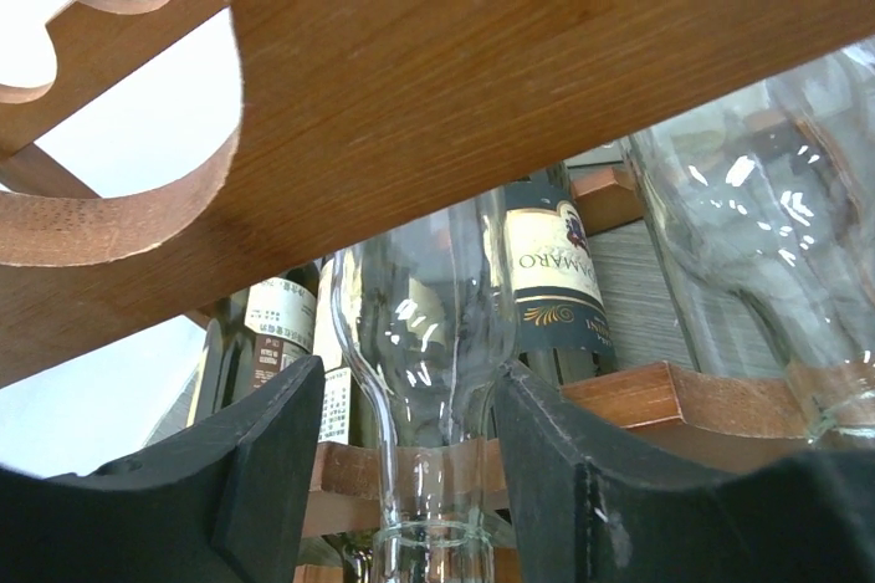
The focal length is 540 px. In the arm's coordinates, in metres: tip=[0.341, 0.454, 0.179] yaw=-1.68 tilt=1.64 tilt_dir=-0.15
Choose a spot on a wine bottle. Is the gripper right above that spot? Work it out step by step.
Wine bottle: pixel (425, 286)
Going straight down, the gripper lands at: (405, 370)
Error right in the image: about 0.017 m
Error up in the image: about 0.006 m
Image right, in the arm's axes = (cos(yaw), sin(yaw)) = (cos(-1.68), sin(-1.68)) = (-0.109, -0.994)
Image up, in the arm's axes = (-sin(yaw), cos(yaw)) = (0.994, -0.109)
Move = error right * image right + error up * image up = 0.017 * (-0.109, -0.994) + 0.006 * (0.994, -0.109) = (0.004, -0.018) m
New position = tip + move = (0.341, 0.454) + (0.004, -0.018) = (0.345, 0.436) m
Length of the move = sqrt(0.004^2 + (-0.018)^2) = 0.018 m
Lined up (within 0.02 m)? 0.018 < 0.02, so yes
